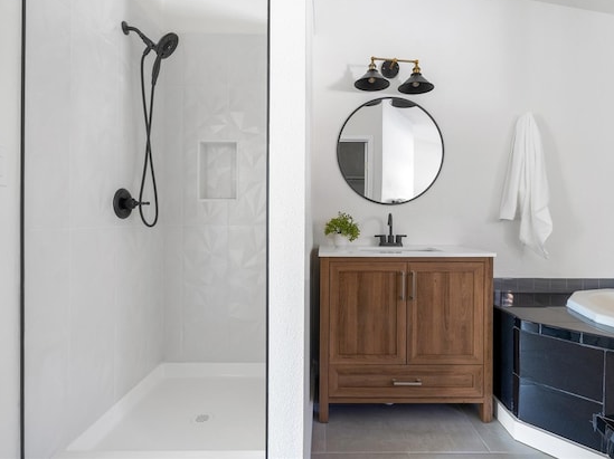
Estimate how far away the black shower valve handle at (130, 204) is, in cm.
177.0
